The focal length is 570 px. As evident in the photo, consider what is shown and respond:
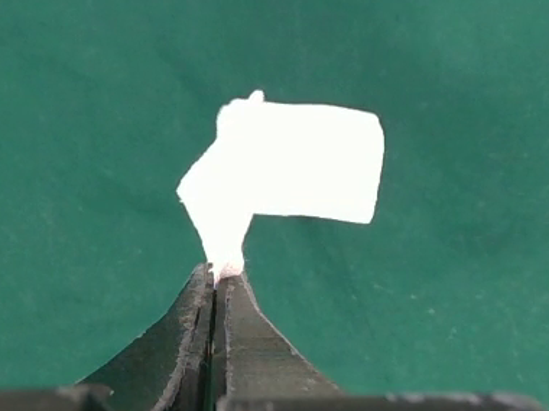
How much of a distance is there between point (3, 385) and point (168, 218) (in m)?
0.150

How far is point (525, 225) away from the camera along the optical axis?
0.223 m

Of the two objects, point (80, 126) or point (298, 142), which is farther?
point (80, 126)

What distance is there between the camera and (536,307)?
9.05 inches

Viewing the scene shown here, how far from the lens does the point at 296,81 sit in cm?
23.2

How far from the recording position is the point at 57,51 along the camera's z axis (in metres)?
0.256

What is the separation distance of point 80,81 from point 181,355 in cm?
20.2

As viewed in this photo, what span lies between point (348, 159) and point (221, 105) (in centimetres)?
5.9

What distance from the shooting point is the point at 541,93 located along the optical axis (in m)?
0.210

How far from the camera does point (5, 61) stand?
0.868ft

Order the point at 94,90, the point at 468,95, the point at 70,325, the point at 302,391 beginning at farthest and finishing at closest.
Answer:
the point at 70,325, the point at 94,90, the point at 468,95, the point at 302,391

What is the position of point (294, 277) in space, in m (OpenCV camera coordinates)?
(0.008, 0.032, 0.254)

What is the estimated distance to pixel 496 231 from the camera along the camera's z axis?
22.7 centimetres

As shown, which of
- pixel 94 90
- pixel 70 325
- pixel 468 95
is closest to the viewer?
pixel 468 95

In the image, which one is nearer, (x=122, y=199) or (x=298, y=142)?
(x=298, y=142)

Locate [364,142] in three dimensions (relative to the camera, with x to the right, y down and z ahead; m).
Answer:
(0.037, -0.026, 0.230)

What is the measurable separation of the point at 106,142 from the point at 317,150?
0.101 metres

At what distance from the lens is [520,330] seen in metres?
0.234

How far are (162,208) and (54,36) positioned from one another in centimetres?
9.5

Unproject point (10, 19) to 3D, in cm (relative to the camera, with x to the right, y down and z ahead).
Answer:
(-12.6, -8.9, 25.9)

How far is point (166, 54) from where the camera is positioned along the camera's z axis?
0.797 ft

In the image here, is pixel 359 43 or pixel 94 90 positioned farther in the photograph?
pixel 94 90

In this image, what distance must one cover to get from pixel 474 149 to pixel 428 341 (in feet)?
0.277
